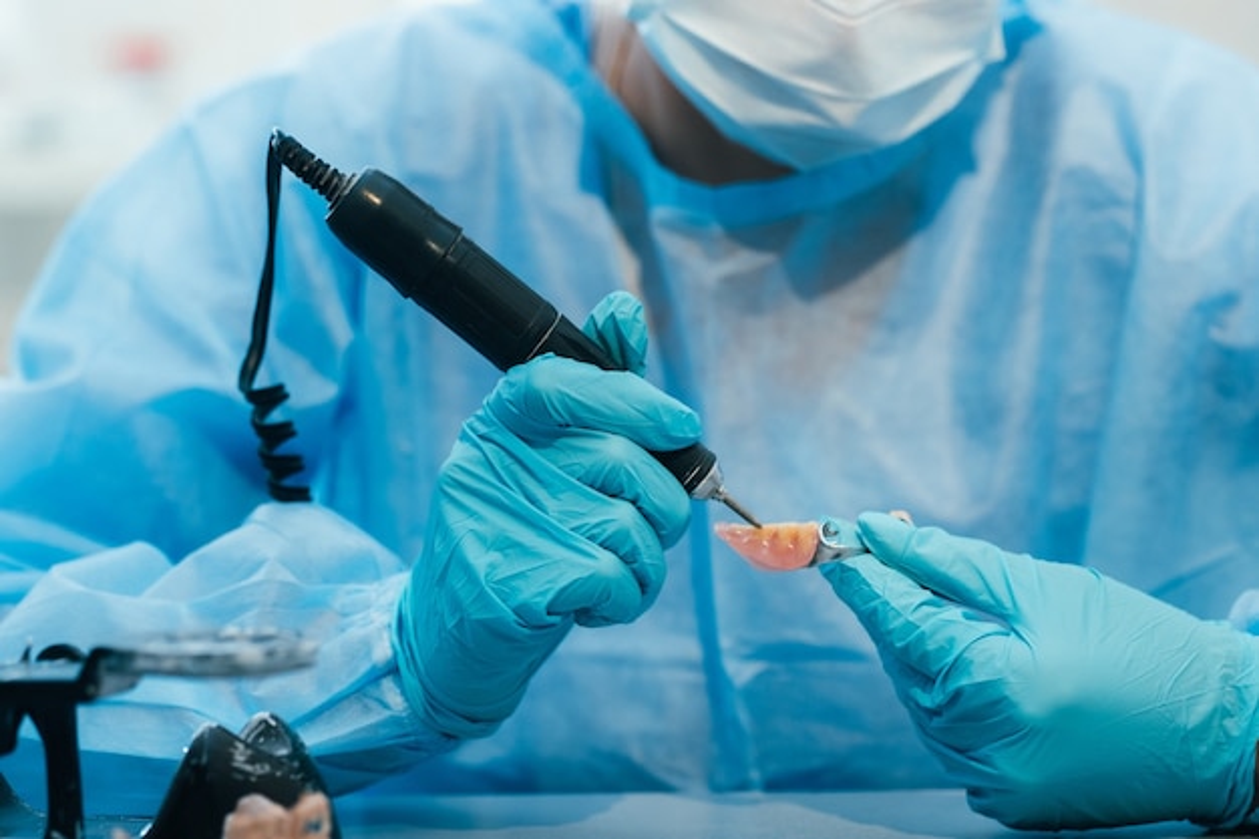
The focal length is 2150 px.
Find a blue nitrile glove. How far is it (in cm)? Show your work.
Location: (540, 530)
Opposite edges: (431, 723), (640, 308)
Size in the image = √((640 - 431)² + (723 - 308)²) = 465 px
Real size ≈ 14.1 cm
Depth = focal length × real size / size in the image = 2150 × 14.1 / 465 = 65.2 cm
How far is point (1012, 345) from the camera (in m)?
0.814
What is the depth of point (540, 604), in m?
0.641
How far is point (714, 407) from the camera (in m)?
0.814
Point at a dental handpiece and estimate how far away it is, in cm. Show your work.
Location: (465, 288)
Opposite edges: (272, 135), (759, 522)
Size in the image = √((759 - 272)² + (522 - 135)²) = 622 px
Real size ≈ 18.4 cm
Depth = focal length × real size / size in the image = 2150 × 18.4 / 622 = 63.6 cm
